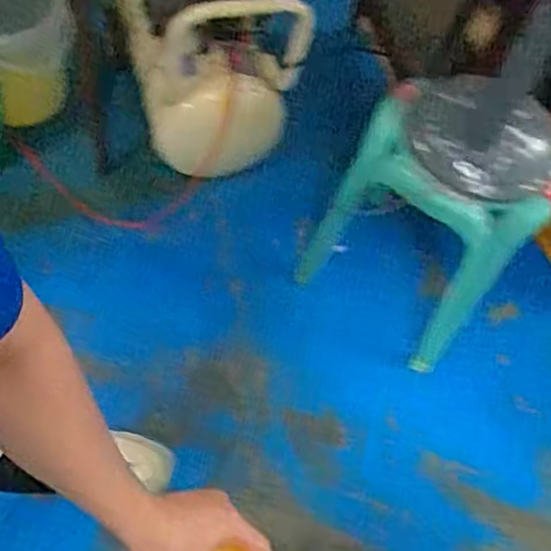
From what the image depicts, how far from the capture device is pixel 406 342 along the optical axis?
1.39m

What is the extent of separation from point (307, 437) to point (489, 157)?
59.9 cm

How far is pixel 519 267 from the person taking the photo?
1.45 metres

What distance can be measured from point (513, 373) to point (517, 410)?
0.243 ft

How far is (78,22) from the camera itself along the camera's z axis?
1357mm

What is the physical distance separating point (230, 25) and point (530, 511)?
104.2cm

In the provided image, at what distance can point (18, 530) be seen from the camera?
108.1cm

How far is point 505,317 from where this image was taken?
141.5 cm

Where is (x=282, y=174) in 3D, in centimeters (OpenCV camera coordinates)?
(1.4, -21.8, 143.0)

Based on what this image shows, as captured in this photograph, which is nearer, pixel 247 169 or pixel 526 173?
pixel 526 173

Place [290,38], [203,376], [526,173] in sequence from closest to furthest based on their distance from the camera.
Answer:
[526,173] < [290,38] < [203,376]

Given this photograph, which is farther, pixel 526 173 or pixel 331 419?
pixel 331 419

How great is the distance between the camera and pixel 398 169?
1048mm

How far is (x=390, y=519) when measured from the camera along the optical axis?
3.890 ft

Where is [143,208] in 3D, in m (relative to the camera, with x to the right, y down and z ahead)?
(-0.279, -0.142, 1.399)

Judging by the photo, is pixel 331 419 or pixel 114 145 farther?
pixel 114 145

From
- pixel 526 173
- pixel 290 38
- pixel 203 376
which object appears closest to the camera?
pixel 526 173

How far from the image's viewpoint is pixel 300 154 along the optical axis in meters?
1.42

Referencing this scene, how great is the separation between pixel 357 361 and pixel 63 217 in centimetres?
67.4

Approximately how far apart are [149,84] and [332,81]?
0.37 metres

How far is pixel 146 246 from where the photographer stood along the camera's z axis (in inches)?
54.61

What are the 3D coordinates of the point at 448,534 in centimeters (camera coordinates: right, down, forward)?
(29.6, 44.3, 117.9)

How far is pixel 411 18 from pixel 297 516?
1121mm
